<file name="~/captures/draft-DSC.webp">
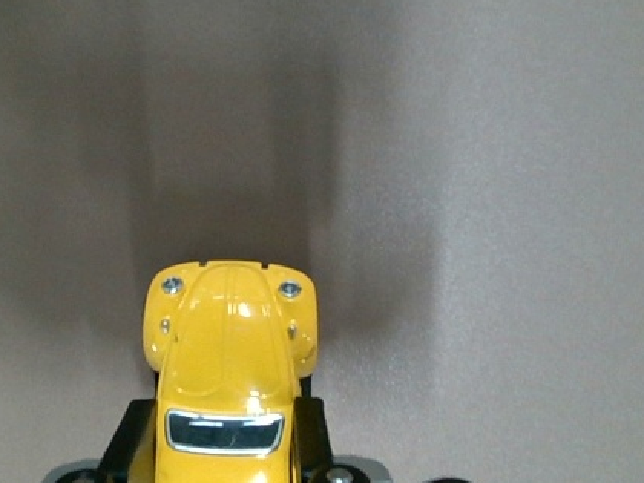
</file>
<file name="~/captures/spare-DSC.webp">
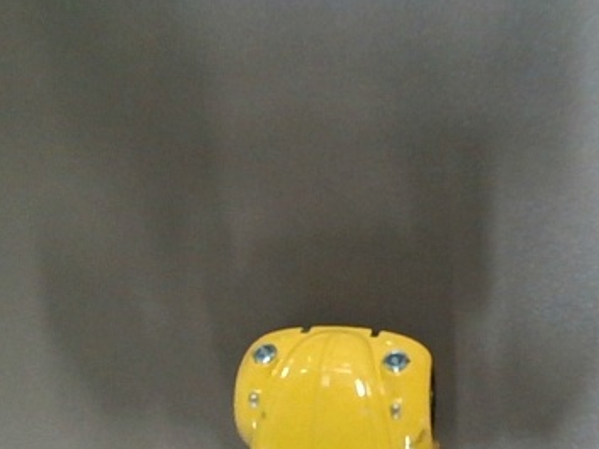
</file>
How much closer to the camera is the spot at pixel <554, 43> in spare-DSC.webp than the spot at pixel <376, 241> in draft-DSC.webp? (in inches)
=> 0.9 in
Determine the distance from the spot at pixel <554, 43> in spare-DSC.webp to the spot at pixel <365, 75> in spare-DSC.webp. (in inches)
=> 1.7 in
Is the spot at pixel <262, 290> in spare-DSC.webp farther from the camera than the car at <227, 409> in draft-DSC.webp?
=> yes
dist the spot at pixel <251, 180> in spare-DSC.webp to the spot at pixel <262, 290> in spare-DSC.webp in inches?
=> 1.1 in
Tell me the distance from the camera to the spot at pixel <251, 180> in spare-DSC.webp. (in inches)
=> 6.5 in
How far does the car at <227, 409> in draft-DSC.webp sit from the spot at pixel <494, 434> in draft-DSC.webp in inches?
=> 3.5 in
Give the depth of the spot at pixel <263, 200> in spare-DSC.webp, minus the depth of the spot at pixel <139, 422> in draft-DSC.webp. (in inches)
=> 0.9 in
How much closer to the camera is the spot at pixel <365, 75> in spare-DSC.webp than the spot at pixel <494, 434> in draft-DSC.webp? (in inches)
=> 1.1 in
